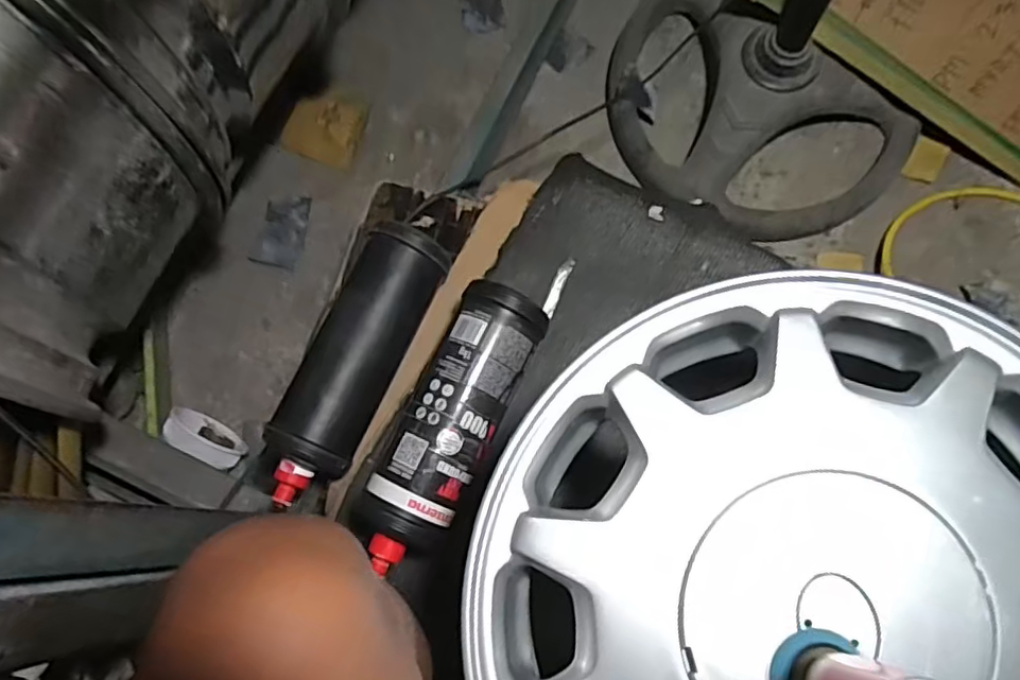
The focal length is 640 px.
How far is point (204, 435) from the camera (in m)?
0.728
